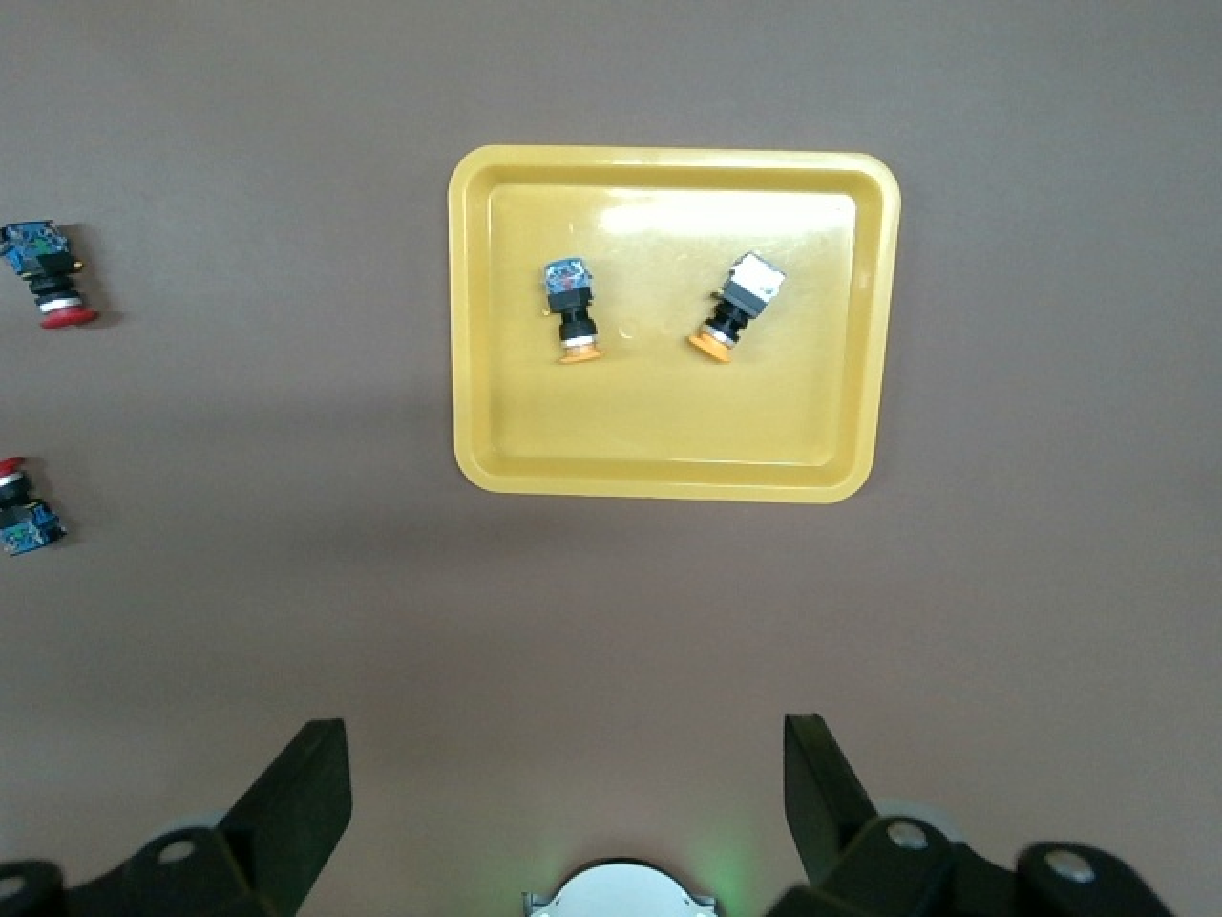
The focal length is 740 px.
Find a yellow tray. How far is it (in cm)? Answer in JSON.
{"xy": [652, 419], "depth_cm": 61.1}
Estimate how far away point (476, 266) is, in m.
0.57
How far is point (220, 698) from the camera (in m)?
0.69
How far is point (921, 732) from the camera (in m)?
0.67
